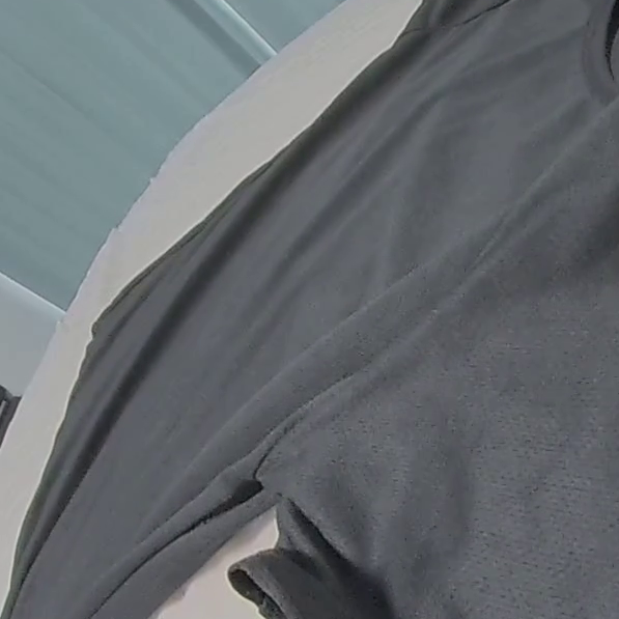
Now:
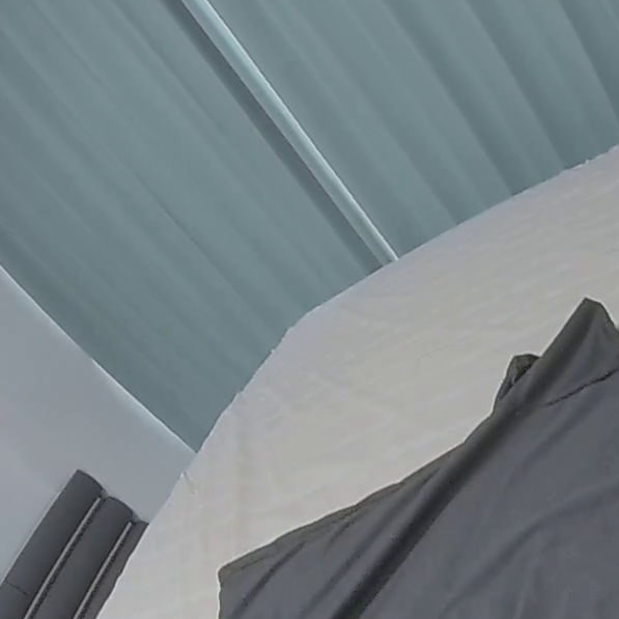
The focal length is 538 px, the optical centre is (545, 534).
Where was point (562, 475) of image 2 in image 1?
[473, 61]
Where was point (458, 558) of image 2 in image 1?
[334, 184]
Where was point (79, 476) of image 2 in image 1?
out of view
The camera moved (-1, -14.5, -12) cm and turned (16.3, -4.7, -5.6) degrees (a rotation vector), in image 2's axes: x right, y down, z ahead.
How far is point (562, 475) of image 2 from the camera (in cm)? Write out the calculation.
Match in image 1: (473, 61)
Lens distortion: too large to triangulate
Estimated depth ≈ 43.5 cm
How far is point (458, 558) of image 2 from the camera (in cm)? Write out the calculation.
Match in image 1: (334, 184)
Lens distortion: too large to triangulate
Estimated depth ≈ 43.7 cm
